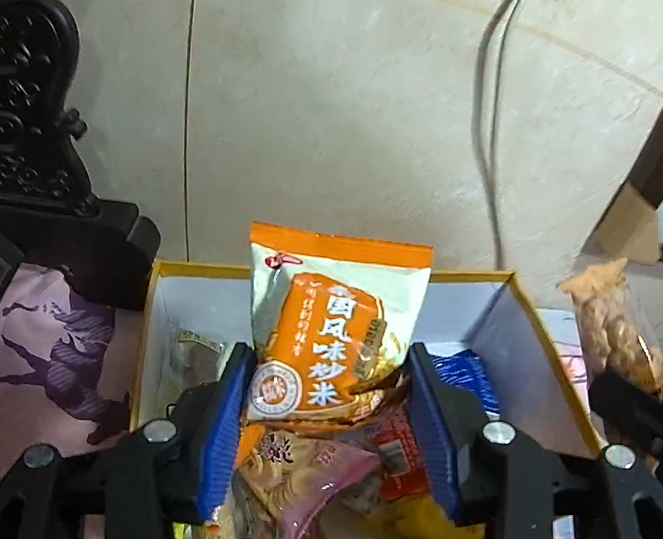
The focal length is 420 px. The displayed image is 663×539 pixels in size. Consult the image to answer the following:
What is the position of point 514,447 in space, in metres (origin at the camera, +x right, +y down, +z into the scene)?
(0.035, 0.034, 0.070)

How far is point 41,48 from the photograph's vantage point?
21.4 centimetres

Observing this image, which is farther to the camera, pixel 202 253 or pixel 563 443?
pixel 202 253

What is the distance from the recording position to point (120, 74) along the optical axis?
31.2 cm

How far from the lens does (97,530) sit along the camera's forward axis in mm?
243

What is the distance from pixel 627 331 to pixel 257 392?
128mm

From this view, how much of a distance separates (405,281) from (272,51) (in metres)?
0.264

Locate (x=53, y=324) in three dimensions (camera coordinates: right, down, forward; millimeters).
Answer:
(-283, 60, 360)

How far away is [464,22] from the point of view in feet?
0.942

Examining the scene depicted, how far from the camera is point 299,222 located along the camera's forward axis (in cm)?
43.4

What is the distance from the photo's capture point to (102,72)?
307mm

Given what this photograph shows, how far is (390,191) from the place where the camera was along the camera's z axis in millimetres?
407

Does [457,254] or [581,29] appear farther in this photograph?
[457,254]

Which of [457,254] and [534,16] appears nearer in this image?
[534,16]

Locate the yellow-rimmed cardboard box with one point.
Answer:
(546, 329)

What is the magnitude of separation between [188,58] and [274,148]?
11.5 cm

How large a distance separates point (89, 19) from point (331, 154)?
258 mm

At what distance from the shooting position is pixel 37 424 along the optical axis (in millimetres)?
288
